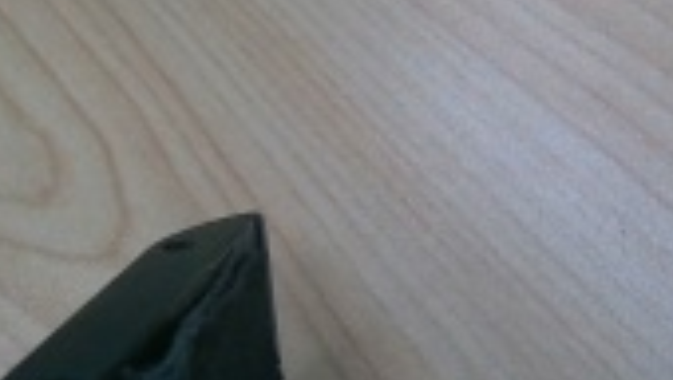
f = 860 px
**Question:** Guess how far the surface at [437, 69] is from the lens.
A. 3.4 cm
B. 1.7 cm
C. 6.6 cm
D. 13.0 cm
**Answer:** D.

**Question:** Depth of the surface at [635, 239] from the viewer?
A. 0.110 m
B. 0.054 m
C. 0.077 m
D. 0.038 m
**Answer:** A.

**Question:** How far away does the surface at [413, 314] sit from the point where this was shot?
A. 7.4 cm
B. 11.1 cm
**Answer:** B.

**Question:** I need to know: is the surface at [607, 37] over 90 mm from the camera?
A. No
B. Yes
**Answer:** B.

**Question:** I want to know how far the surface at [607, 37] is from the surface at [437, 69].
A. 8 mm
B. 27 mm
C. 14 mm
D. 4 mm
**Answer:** B.

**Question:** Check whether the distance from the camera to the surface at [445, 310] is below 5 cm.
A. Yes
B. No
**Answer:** B.

